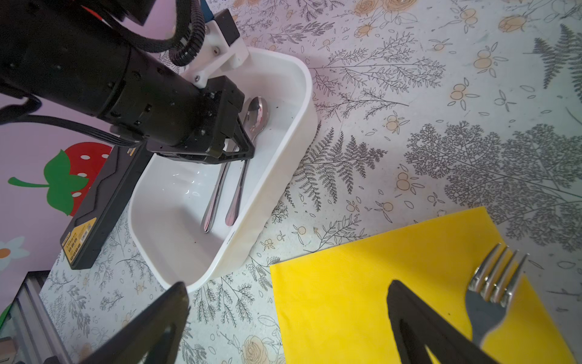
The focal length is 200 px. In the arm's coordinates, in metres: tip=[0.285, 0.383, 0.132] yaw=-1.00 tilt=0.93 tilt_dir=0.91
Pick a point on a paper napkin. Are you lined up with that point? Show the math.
Paper napkin: at (340, 300)
Spot straight below the gripper: (336, 278)
Error right in the picture ≈ 0.003 m
Error up in the picture ≈ -0.016 m
Picture right, in the arm's axes = (cos(yaw), sin(yaw)) = (cos(-1.00), sin(-1.00)) = (0.540, -0.841)
Picture up, in the arm's axes = (-sin(yaw), cos(yaw)) = (0.841, 0.540)
Move = error right * picture right + error up * picture up = 0.003 * (0.540, -0.841) + (-0.016) * (0.841, 0.540) = (-0.012, -0.011) m
Target = tip + move = (0.285, 0.383) + (-0.012, -0.011) = (0.273, 0.372) m
Distance to move = sqrt((-0.012)^2 + (-0.011)^2) = 0.016 m
Lined up (within 0.02 m)? 0.016 < 0.02, so yes
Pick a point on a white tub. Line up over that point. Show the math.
White tub: at (304, 103)
Spot straight below the gripper: (336, 278)
Error right in the picture ≈ -0.001 m
Error up in the picture ≈ 0.137 m
Picture right, in the arm's axes = (cos(yaw), sin(yaw)) = (cos(-1.00), sin(-1.00)) = (0.540, -0.841)
Picture up, in the arm's axes = (-sin(yaw), cos(yaw)) = (0.841, 0.540)
Move = error right * picture right + error up * picture up = -0.001 * (0.540, -0.841) + 0.137 * (0.841, 0.540) = (0.115, 0.075) m
Target = tip + move = (0.285, 0.383) + (0.115, 0.075) = (0.400, 0.458) m
Distance to move = sqrt(0.115^2 + 0.075^2) = 0.137 m
Lined up already (within 0.02 m)? 0.137 >= 0.02, so no
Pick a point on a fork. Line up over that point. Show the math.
Fork: at (485, 310)
Spot straight below the gripper: (336, 278)
Error right in the picture ≈ 0.105 m
Error up in the picture ≈ -0.019 m
Picture right, in the arm's axes = (cos(yaw), sin(yaw)) = (cos(-1.00), sin(-1.00)) = (0.540, -0.841)
Picture up, in the arm's axes = (-sin(yaw), cos(yaw)) = (0.841, 0.540)
Move = error right * picture right + error up * picture up = 0.105 * (0.540, -0.841) + (-0.019) * (0.841, 0.540) = (0.041, -0.099) m
Target = tip + move = (0.285, 0.383) + (0.041, -0.099) = (0.326, 0.284) m
Distance to move = sqrt(0.041^2 + (-0.099)^2) = 0.107 m
Lined up already (within 0.02 m)? 0.107 >= 0.02, so no
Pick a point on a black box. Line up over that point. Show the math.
Black box: at (94, 204)
Spot straight below the gripper: (336, 278)
Error right in the picture ≈ -0.405 m
Error up in the picture ≈ 0.106 m
Picture right, in the arm's axes = (cos(yaw), sin(yaw)) = (cos(-1.00), sin(-1.00)) = (0.540, -0.841)
Picture up, in the arm's axes = (-sin(yaw), cos(yaw)) = (0.841, 0.540)
Move = error right * picture right + error up * picture up = -0.405 * (0.540, -0.841) + 0.106 * (0.841, 0.540) = (-0.130, 0.398) m
Target = tip + move = (0.285, 0.383) + (-0.130, 0.398) = (0.155, 0.781) m
Distance to move = sqrt((-0.130)^2 + 0.398^2) = 0.419 m
Lined up already (within 0.02 m)? 0.419 >= 0.02, so no
